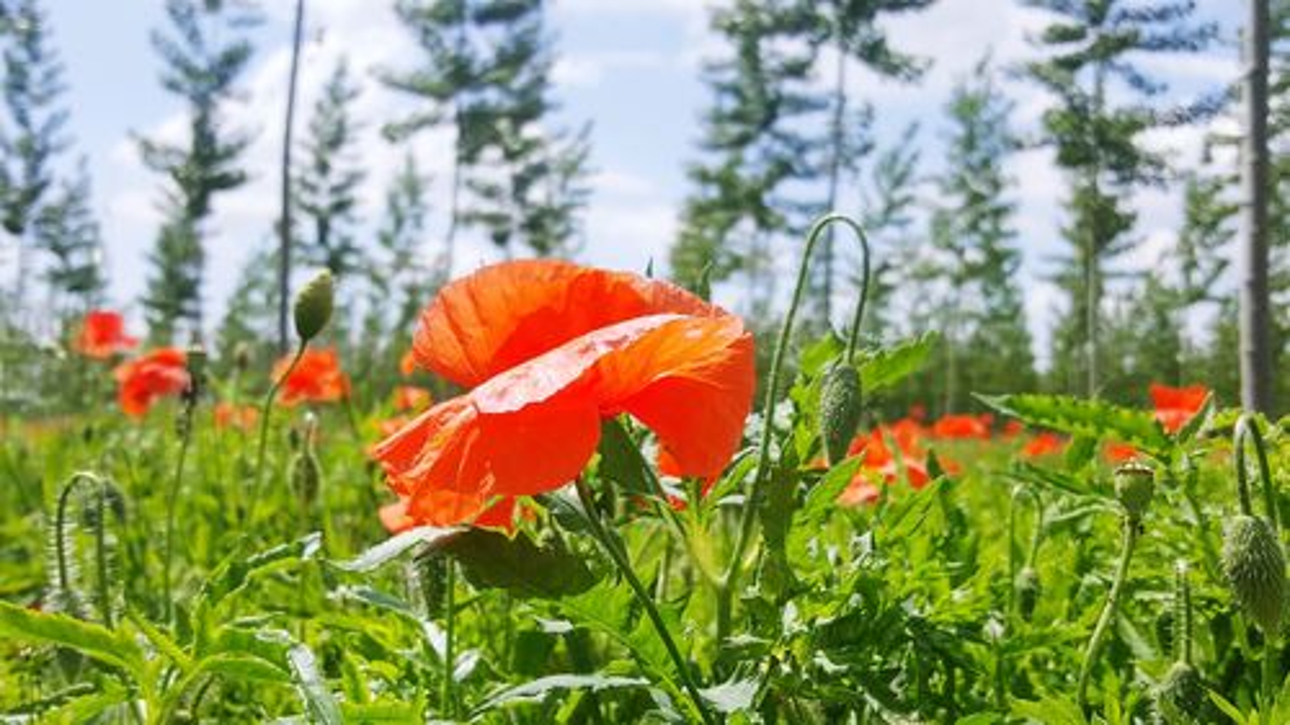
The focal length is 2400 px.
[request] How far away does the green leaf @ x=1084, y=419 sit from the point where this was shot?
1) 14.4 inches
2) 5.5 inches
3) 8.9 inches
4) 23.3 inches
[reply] 4) 23.3 inches
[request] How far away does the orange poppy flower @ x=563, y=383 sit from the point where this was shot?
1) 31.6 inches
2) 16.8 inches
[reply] 2) 16.8 inches
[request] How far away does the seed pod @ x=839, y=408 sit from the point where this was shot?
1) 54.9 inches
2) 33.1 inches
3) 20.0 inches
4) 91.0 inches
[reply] 3) 20.0 inches
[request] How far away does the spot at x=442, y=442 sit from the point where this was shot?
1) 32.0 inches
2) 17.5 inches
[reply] 2) 17.5 inches
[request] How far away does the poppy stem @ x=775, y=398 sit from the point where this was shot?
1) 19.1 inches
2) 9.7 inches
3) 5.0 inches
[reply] 1) 19.1 inches
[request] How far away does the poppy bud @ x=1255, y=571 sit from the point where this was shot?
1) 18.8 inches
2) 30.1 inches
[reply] 1) 18.8 inches
